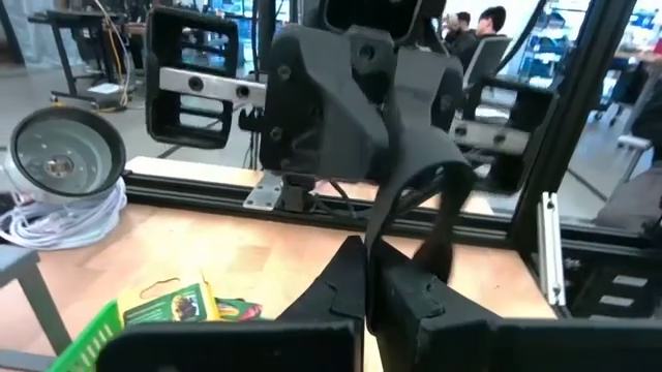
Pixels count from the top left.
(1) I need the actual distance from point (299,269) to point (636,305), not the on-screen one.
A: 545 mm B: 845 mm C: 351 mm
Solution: A
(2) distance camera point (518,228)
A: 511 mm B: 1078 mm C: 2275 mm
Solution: A
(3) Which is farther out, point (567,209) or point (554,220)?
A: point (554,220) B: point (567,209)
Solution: B
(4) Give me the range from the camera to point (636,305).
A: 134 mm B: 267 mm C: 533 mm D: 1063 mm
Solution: C
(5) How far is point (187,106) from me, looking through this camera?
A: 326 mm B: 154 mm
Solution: B
